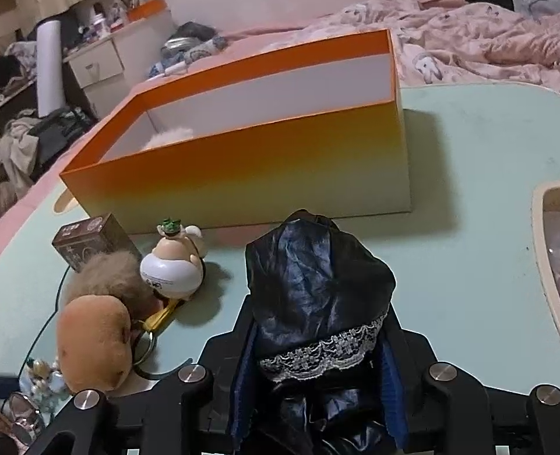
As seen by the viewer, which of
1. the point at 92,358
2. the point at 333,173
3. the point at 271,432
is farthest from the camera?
the point at 333,173

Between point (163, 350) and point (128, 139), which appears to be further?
point (128, 139)

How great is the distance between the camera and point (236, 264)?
0.760ft

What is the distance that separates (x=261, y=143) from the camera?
0.201 meters

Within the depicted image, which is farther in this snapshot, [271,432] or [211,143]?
[211,143]

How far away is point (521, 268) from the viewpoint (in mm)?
158

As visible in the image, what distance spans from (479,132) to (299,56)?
0.562 ft

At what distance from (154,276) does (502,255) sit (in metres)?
0.194

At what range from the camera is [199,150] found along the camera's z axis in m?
0.217

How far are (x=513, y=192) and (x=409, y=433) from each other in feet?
0.638

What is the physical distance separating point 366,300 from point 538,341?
105mm

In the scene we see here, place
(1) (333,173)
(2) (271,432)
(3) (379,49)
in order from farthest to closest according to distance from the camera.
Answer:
(3) (379,49)
(1) (333,173)
(2) (271,432)

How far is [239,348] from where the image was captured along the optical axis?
0.091m

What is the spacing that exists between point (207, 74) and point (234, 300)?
0.763 feet

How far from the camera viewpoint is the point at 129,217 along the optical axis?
0.277m

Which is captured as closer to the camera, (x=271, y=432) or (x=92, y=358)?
(x=271, y=432)

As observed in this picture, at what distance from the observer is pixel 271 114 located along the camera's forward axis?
1.105 feet

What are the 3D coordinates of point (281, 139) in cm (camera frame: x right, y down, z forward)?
(0.1, -4.9, 19.6)

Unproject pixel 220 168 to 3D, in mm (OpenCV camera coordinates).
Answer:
(-38, -37, 224)

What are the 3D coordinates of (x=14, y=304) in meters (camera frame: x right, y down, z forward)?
(-0.271, 0.079, 0.288)

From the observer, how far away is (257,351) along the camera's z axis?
9.3 cm

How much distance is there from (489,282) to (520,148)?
0.424 ft

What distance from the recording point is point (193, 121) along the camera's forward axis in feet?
1.170
